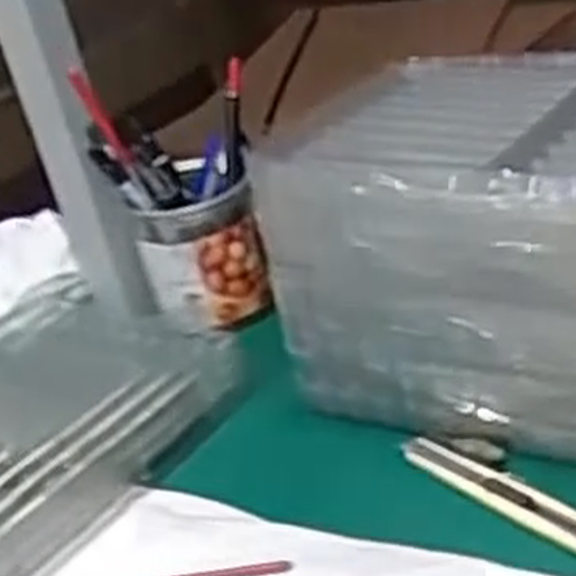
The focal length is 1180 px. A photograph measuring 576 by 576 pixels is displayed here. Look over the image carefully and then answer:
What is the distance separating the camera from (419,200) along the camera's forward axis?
547 mm

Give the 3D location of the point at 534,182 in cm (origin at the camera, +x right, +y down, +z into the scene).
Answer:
(10.8, -4.6, 51.5)

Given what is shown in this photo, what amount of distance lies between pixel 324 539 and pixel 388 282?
12.8cm

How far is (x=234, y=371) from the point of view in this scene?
693 mm

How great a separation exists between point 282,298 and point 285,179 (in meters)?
0.067

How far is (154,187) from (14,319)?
0.142m

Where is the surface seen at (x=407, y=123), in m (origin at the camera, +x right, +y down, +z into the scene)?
(0.061, -0.084, 0.612)

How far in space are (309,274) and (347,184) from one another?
0.056 m

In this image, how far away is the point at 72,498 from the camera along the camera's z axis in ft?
1.971

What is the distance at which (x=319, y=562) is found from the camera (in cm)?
53.7

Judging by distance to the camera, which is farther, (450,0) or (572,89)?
(450,0)

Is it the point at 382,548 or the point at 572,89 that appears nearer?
the point at 382,548

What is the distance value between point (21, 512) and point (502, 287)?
0.847ft

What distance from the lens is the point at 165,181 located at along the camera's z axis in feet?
2.333

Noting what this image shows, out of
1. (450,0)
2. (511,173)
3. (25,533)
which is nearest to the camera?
(511,173)

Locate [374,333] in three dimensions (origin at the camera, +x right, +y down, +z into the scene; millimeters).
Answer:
(44, 23, 600)

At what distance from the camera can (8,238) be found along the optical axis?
835mm

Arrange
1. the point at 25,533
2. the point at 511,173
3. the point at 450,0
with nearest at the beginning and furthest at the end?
the point at 511,173 → the point at 25,533 → the point at 450,0

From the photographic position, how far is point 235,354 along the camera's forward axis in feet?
2.299

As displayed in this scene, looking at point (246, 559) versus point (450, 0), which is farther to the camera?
point (450, 0)

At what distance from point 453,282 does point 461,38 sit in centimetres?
109.0

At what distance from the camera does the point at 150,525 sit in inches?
23.33

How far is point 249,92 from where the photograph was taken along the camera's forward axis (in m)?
1.527
